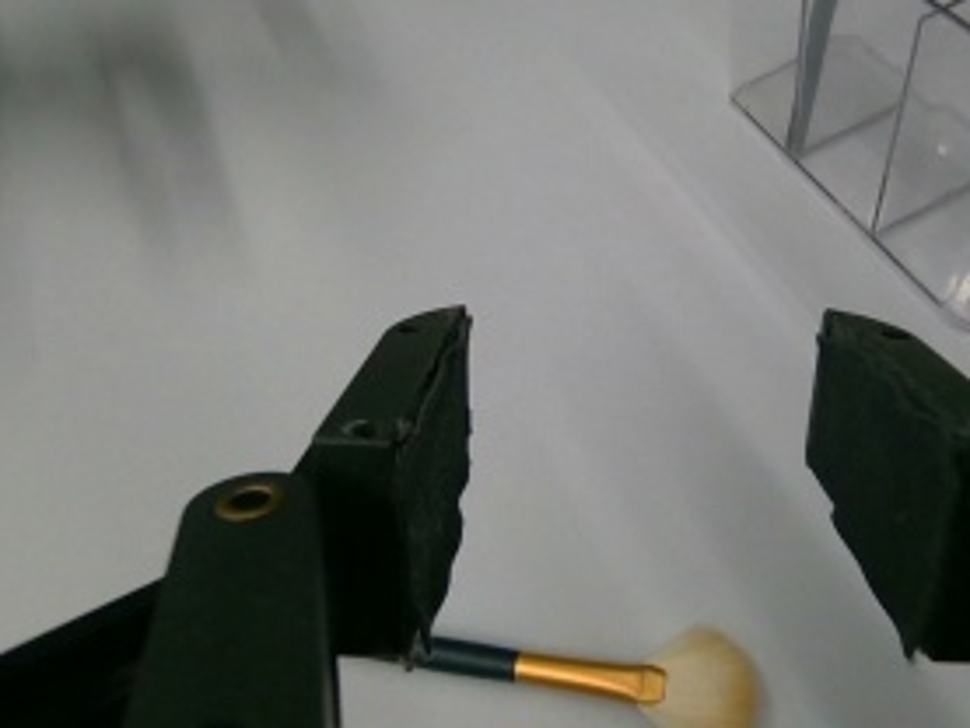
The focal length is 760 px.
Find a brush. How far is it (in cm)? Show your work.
Pixel: (695, 687)
Endpoints: (474, 677), (754, 677)
Span in the image = 754 - 474 = 280 px
Physical span: about 6.6 cm
Distance = focal length * physical span / span in the image = 760 * 6.6 / 280 = 17.9 cm
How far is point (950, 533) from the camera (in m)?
0.07
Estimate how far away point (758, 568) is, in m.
0.19
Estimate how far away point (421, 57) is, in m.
0.33
